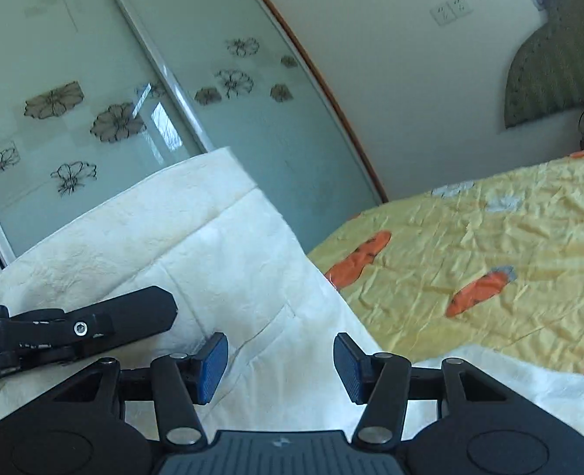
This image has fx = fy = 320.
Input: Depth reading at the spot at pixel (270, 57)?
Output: 133.9 cm
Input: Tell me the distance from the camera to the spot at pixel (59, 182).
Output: 75.4 cm
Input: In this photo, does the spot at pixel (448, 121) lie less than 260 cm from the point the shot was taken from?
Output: yes
